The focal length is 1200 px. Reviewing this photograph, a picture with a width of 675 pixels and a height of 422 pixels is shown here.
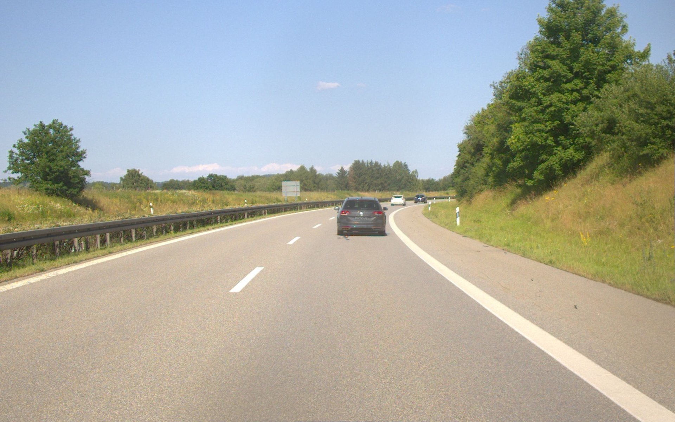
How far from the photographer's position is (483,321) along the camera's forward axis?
14.4m

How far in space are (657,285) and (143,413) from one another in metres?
11.5

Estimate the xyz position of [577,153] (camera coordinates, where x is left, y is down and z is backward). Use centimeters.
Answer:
(-1248, -272, -6215)

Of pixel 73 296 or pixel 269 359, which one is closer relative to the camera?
pixel 269 359

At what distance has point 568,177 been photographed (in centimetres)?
6480

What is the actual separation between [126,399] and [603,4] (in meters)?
56.9

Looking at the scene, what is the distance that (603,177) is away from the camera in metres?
54.2

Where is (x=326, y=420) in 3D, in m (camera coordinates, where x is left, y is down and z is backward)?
(0.06, 1.43, -8.11)

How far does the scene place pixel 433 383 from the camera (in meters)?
9.67

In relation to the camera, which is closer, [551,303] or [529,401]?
[529,401]

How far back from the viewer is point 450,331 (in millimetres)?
13353

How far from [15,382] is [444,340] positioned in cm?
467

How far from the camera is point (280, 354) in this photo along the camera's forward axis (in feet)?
37.7

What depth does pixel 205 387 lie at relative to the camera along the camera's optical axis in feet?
30.8

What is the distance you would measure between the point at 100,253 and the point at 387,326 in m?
15.7

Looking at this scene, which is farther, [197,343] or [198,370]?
[197,343]

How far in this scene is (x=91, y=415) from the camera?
8228mm

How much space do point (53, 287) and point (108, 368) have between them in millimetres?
8922

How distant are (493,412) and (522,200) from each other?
6491 cm

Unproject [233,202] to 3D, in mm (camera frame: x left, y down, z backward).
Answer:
(5615, -255, -66610)

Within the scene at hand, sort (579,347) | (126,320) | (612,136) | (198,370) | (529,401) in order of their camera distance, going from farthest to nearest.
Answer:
(612,136), (126,320), (579,347), (198,370), (529,401)

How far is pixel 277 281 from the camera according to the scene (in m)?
20.4

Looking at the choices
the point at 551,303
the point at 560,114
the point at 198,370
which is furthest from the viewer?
the point at 560,114
